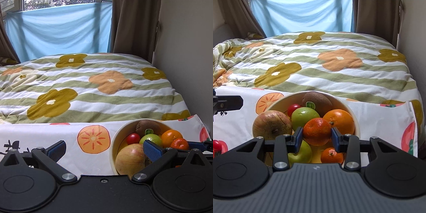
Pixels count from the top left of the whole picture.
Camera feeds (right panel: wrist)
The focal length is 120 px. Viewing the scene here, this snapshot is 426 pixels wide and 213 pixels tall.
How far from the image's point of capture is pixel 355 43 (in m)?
0.836

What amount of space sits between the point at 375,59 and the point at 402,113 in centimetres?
59.9

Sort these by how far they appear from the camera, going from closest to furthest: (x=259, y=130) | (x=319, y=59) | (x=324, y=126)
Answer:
1. (x=324, y=126)
2. (x=259, y=130)
3. (x=319, y=59)

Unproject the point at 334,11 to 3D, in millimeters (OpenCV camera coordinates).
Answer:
(184, -1084, 1078)

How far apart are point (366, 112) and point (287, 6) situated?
1543mm

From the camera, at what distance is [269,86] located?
610mm

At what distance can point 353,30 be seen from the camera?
3.822 feet

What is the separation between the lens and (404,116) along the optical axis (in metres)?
0.226

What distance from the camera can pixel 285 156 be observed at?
0.067m

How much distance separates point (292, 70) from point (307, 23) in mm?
963

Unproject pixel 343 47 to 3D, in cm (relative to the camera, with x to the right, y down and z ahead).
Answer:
(18.2, -43.0, 81.6)

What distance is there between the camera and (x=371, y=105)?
279mm

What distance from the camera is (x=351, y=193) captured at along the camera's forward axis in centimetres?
3.9

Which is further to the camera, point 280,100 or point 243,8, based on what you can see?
point 243,8

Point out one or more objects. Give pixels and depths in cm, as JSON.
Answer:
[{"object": "green apple", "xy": [305, 117], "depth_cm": 20.8}, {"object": "flowered duvet", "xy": [314, 65], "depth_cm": 69.8}, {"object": "cloth", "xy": [237, 131], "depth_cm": 26.0}, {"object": "cream bowl", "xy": [353, 114], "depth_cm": 22.0}, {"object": "kiwi", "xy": [316, 99], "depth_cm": 24.0}, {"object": "large reddish apple", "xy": [271, 124], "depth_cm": 18.5}]

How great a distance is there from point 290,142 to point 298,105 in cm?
16.4

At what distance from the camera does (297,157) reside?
0.170 metres

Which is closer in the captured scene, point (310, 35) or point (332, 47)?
point (332, 47)
